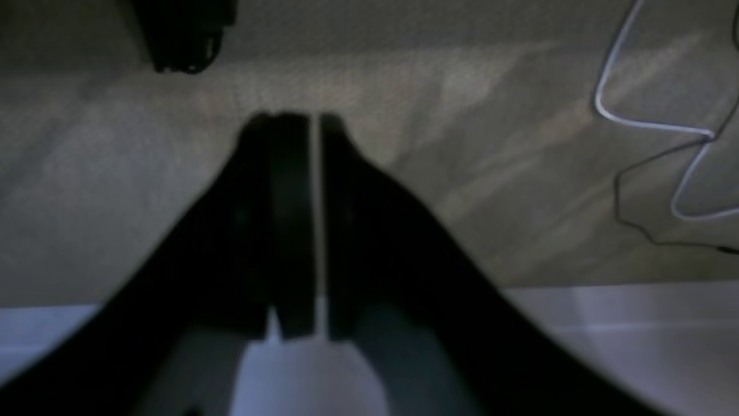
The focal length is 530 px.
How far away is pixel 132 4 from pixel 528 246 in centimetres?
84.4

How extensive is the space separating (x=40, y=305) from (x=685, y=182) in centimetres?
128.8

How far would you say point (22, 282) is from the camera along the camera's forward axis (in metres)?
1.01

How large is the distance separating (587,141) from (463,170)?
0.19m

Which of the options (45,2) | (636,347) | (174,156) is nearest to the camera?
(45,2)

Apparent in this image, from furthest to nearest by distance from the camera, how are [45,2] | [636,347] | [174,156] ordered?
[636,347] > [174,156] > [45,2]

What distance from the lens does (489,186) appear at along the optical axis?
937mm

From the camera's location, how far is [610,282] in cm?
125.7

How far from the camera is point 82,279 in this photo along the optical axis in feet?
3.38

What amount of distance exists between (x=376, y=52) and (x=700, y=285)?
102.8 cm

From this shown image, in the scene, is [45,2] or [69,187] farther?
[69,187]

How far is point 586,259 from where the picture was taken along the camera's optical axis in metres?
1.17

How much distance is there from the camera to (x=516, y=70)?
746 millimetres

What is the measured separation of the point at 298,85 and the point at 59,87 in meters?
0.32

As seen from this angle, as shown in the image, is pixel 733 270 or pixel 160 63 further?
pixel 733 270

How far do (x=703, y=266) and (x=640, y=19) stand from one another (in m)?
0.74

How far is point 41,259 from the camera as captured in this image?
3.156 ft

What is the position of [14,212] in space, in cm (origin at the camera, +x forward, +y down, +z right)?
(84.9, 0.8, -60.8)

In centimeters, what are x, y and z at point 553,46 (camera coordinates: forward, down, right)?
(72.4, -21.3, 23.8)

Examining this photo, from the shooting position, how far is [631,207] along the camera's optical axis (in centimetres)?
103.4

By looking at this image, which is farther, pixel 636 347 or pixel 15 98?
pixel 636 347

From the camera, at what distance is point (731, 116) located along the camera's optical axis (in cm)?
86.7

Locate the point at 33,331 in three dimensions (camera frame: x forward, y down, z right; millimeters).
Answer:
(1108, 275, -744)
